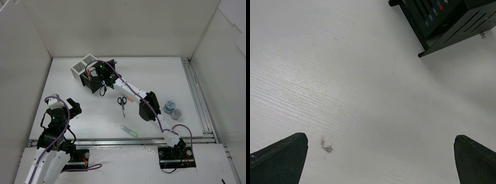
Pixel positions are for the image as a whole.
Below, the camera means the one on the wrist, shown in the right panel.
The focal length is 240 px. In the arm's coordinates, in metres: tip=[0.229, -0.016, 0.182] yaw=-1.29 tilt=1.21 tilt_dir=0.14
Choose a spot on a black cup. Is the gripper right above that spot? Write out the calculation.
Black cup: pixel (440, 13)
Spot straight below the gripper: (335, 163)
Gap right in the image ≈ 0.116 m
Gap up in the image ≈ 0.197 m
Image right, in the arm's axes = (cos(yaw), sin(yaw)) = (cos(-1.29), sin(-1.29)) = (0.277, -0.961)
Image up, in the arm's axes = (-sin(yaw), cos(yaw)) = (0.961, 0.277)
Move = gap right × image right + gap up × image up = 0.116 × (0.277, -0.961) + 0.197 × (0.961, 0.277) = (0.221, -0.057) m
New position = tip + move = (0.229, -0.016) + (0.221, -0.057) = (0.450, -0.073) m
Length of the move = √(0.221² + (-0.057)²) = 0.228 m
Lined up (within 0.02 m)? 0.228 ≥ 0.02, so no
